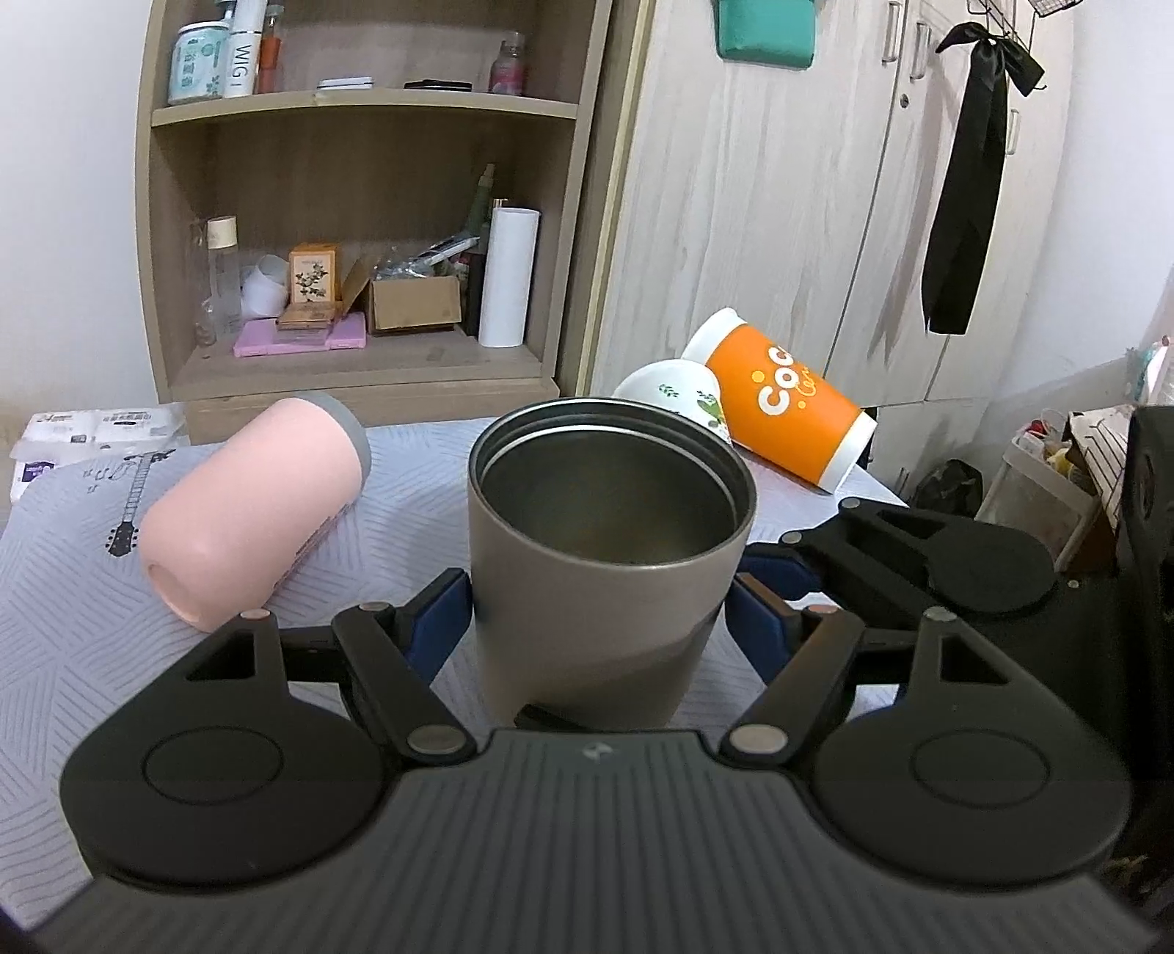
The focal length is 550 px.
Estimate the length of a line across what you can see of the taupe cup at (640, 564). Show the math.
True span ≈ 6.1 cm
Edges: (472, 564), (737, 564)
Span in the image = 737 - 472 = 265 px
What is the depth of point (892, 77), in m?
0.52
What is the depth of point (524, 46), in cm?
63.0
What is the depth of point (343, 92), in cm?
40.5
